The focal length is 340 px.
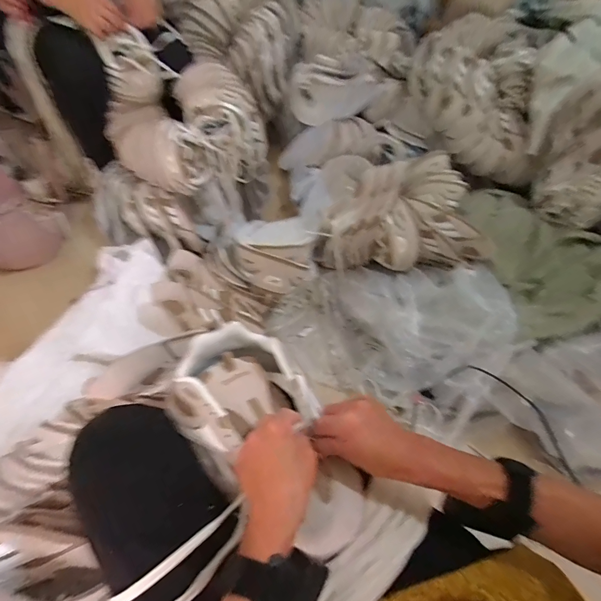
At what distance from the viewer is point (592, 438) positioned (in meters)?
0.63

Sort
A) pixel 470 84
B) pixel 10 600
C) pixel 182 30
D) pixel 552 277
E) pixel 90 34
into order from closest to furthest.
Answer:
pixel 10 600
pixel 90 34
pixel 552 277
pixel 470 84
pixel 182 30

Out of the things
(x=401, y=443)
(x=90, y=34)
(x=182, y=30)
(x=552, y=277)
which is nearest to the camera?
(x=401, y=443)

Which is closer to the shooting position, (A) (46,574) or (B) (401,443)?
(B) (401,443)

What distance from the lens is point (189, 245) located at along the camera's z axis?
86.4cm

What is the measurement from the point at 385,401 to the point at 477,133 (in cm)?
74.1

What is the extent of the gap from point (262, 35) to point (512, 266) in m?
0.96

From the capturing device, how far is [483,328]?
0.72 metres

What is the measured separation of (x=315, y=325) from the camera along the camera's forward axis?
2.749ft

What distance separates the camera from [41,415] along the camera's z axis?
2.058 ft

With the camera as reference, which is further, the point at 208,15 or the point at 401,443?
the point at 208,15

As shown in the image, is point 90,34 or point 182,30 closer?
point 90,34

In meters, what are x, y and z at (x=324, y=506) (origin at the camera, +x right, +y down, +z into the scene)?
(0.023, 0.200, 0.327)

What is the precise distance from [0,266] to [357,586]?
3.390ft

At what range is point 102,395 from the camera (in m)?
0.45

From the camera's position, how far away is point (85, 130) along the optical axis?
0.90 m

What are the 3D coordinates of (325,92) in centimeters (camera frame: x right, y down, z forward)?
(6.9, -56.9, 92.5)

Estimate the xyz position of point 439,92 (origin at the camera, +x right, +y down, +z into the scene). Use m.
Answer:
(0.383, -0.571, 0.927)

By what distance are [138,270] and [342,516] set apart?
0.67 meters

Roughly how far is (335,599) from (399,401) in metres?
0.48

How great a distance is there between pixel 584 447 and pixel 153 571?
0.72 metres

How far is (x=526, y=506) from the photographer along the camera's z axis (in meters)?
0.30

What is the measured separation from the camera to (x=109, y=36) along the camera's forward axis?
27.32 inches
